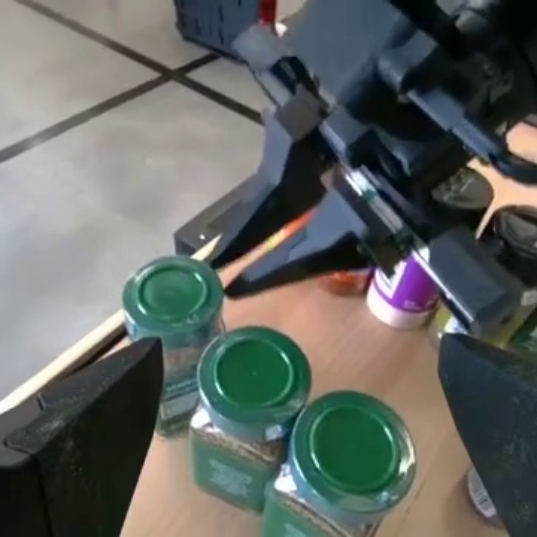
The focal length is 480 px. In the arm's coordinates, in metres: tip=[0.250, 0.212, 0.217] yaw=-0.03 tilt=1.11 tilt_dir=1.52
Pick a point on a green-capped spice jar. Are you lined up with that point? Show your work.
Green-capped spice jar: pixel (346, 475)
Spot straight below the gripper: (269, 510)
Error right in the image ≈ 0.025 m
Error up in the image ≈ 0.002 m
Image right, in the arm's axes = (cos(yaw), sin(yaw)) = (cos(-0.03), sin(-0.03)) = (1.000, -0.030)
Image up, in the arm's axes = (-sin(yaw), cos(yaw)) = (0.030, 1.000)
Move = error right * image right + error up * image up = 0.025 * (1.000, -0.030) + 0.002 * (0.030, 1.000) = (0.025, 0.001) m
Goal = tip + move = (0.250, 0.212) + (0.025, 0.001) = (0.275, 0.213) m
Length of the move = sqrt(0.025^2 + 0.001^2) = 0.025 m
Lined up (within 0.02 m)? 0.025 >= 0.02, so no
